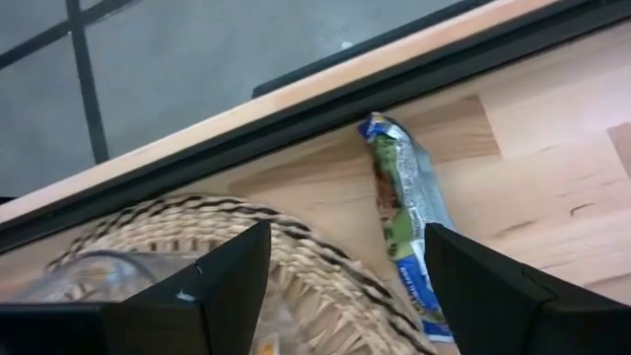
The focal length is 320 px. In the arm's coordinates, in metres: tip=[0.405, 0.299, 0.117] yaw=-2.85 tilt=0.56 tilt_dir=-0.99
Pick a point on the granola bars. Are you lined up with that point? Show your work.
Granola bars: pixel (404, 213)
Spot straight below the gripper: (362, 238)
Offset right in the picture ≈ 0.025 m
Offset up in the picture ≈ 0.012 m
Picture right, in the arm's axes = (cos(yaw), sin(yaw)) = (cos(-2.85), sin(-2.85)) = (-0.958, -0.287)
Picture up, in the arm's axes = (-sin(yaw), cos(yaw)) = (0.287, -0.958)
Move = offset right * picture right + offset up * picture up = 0.025 * (-0.958, -0.287) + 0.012 * (0.287, -0.958) = (-0.021, -0.019) m
Goal = tip + move = (0.405, 0.299) + (-0.021, -0.019) = (0.384, 0.280) m
Distance to move = sqrt((-0.021)^2 + (-0.019)^2) = 0.028 m
Lined up (within 0.02 m)? 0.028 >= 0.02, so no
